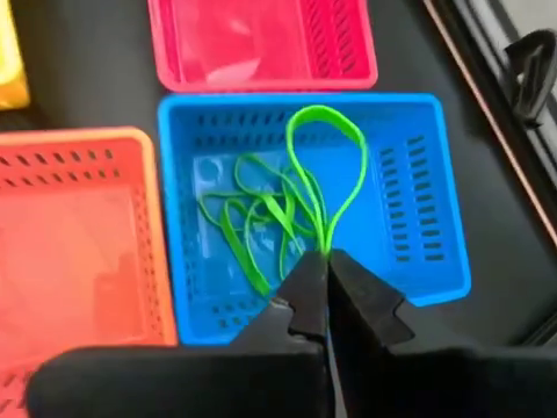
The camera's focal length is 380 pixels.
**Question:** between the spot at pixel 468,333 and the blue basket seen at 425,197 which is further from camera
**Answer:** the spot at pixel 468,333

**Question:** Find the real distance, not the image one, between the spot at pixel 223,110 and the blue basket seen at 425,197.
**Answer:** around 0.128 metres

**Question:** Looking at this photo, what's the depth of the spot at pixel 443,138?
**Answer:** around 0.211 metres

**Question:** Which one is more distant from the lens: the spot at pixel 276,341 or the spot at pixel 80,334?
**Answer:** the spot at pixel 80,334

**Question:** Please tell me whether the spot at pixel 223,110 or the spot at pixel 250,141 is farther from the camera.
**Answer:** the spot at pixel 250,141

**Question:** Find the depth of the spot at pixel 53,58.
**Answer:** around 0.216 metres

